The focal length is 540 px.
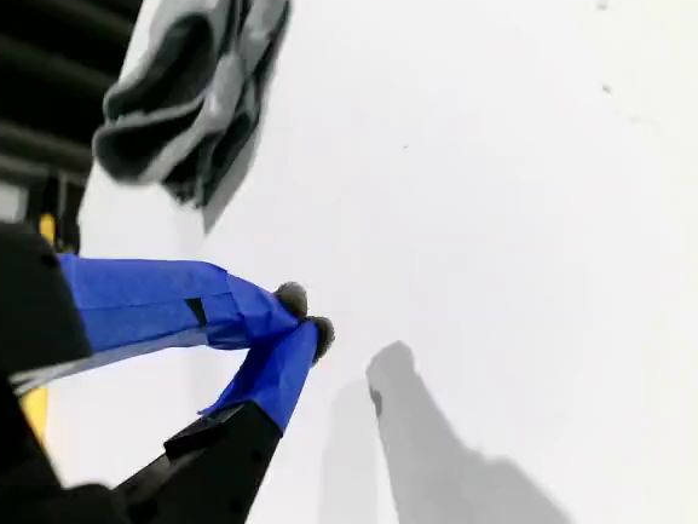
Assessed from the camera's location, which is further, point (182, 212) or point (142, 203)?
point (142, 203)

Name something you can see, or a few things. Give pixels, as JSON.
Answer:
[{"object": "towel", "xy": [195, 90]}]

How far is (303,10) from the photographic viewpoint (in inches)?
9.30

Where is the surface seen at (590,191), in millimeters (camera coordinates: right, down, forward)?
(50, -14, 113)

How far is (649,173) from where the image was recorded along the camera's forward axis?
0.104 meters

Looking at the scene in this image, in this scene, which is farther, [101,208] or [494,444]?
[101,208]

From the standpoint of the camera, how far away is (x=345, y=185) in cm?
18.6

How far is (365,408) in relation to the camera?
0.156 metres

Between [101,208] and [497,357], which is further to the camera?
[101,208]

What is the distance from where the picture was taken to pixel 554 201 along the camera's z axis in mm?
119

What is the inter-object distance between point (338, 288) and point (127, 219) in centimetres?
28.8

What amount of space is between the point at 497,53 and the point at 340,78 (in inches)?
2.93

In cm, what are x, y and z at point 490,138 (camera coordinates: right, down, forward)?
(3.6, -3.1, 13.8)

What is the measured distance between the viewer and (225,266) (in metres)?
0.254

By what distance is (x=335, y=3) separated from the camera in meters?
0.214

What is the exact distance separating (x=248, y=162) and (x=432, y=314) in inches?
5.61

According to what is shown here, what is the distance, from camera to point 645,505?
0.305 feet
